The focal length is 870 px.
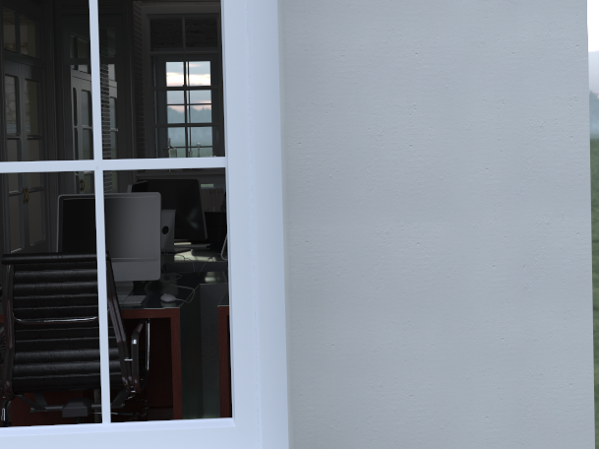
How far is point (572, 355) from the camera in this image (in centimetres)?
201

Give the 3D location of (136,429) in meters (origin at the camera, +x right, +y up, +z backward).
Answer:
(-0.34, -0.43, -1.92)

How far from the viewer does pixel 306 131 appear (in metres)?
1.97

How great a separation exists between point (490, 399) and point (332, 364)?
374 millimetres

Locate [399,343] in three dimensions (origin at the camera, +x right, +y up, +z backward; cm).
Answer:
(23, -27, -201)

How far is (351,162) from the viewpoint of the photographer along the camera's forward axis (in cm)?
198

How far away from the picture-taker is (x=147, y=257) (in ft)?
13.9

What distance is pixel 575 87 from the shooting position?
6.39ft

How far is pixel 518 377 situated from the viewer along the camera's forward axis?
6.61 feet

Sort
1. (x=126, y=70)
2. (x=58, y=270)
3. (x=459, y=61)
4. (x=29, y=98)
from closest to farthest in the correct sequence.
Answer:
(x=459, y=61) < (x=58, y=270) < (x=29, y=98) < (x=126, y=70)

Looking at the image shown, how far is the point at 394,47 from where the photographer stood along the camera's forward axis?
1.95m

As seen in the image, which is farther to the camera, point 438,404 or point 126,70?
point 126,70

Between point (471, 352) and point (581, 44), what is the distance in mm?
753

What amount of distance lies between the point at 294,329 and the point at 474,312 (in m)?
0.42

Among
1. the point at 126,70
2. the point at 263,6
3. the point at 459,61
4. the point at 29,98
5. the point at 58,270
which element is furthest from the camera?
the point at 126,70

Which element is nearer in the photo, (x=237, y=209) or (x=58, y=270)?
(x=237, y=209)

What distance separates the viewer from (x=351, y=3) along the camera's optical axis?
194 cm

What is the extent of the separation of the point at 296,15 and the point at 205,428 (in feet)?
3.04

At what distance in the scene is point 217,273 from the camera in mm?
4860

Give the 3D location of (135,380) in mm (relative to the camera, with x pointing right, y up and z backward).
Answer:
(-674, -641, -3736)

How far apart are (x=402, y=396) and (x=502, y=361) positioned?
243 millimetres

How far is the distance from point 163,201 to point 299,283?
4010 mm

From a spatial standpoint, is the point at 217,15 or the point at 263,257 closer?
the point at 263,257
